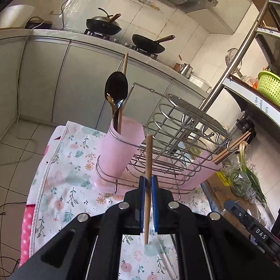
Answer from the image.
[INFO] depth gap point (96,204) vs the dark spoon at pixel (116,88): 7.0 cm
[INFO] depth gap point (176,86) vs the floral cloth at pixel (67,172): 69.8 cm
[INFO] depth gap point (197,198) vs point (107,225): 31.8 cm
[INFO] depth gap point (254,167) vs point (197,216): 42.5 cm
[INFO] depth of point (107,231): 5.7 cm
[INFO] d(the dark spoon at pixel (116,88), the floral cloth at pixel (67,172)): 21.2 cm
